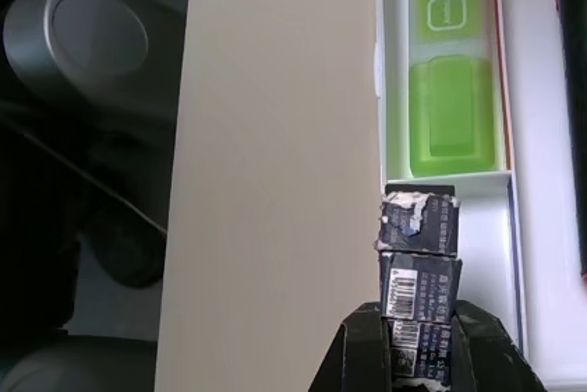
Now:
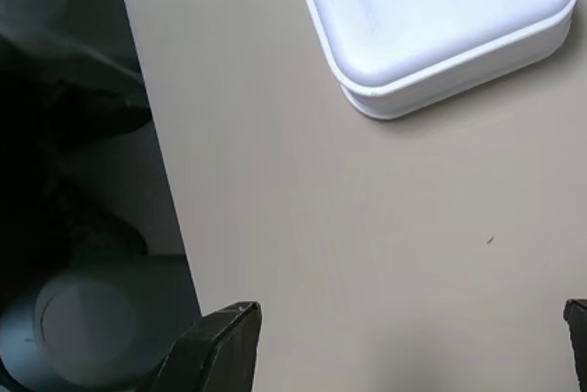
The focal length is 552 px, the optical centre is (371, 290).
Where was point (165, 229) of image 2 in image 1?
hidden
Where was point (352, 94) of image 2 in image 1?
hidden
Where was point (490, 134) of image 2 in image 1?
out of view
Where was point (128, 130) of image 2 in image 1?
hidden
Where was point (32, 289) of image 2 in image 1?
[6, 359]
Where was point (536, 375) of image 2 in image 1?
out of view
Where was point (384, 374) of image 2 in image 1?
out of view
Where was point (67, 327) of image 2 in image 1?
out of view
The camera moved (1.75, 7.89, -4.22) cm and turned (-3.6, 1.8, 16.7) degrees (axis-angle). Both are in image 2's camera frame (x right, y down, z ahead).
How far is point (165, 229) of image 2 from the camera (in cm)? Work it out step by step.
In image 1: hidden, so can't triangulate
Depth ≈ 101.3 cm
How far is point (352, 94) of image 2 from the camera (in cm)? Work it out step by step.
In image 1: hidden, so can't triangulate
Depth ≈ 19.6 cm
